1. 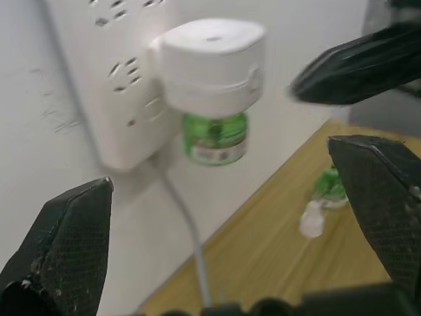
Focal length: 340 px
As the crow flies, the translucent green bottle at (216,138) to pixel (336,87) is 2.9 inches.
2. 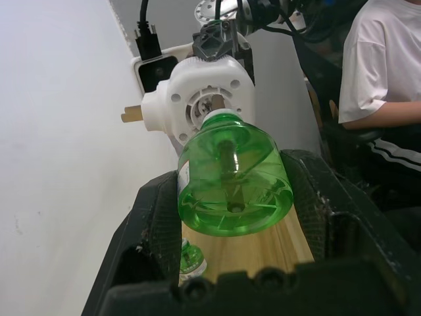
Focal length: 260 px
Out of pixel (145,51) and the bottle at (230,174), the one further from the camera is pixel (145,51).
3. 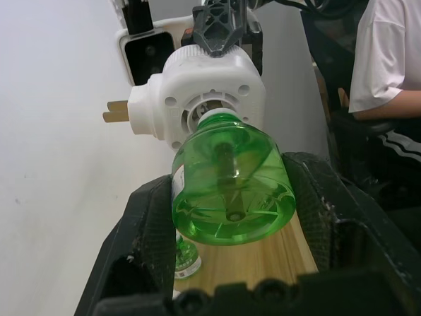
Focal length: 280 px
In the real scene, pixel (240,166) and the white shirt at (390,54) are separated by 32.8 inches, point to point.
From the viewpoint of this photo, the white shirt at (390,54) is 28.7 inches away.
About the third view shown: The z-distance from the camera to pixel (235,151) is 3.8 inches.
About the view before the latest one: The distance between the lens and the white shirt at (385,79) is 29.1 inches.
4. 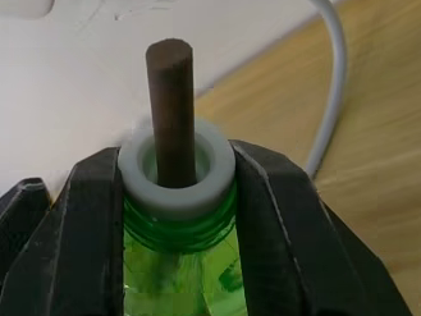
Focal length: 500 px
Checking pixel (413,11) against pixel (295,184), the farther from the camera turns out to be pixel (413,11).
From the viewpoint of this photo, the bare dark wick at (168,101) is 3.2 inches away.
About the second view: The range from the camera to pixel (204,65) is 5.7 inches.
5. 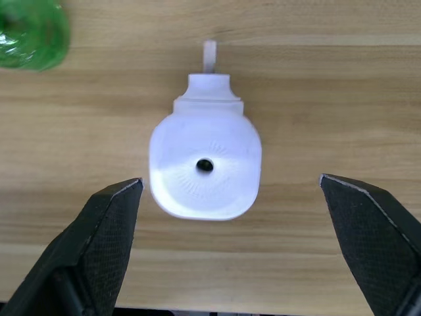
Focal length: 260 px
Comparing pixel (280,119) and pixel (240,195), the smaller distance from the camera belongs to pixel (240,195).
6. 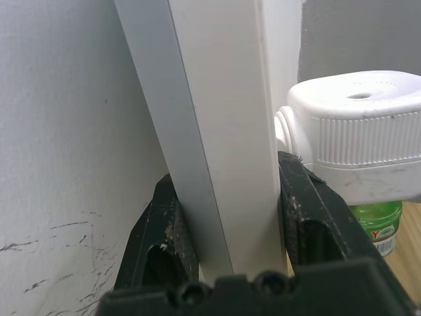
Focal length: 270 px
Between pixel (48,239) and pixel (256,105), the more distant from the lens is pixel (48,239).
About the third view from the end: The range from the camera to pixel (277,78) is 13.8 inches.
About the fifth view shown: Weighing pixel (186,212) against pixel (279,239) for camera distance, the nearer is pixel (186,212).
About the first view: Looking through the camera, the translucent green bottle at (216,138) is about 8.3 inches away.
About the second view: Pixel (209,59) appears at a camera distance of 5.8 inches.
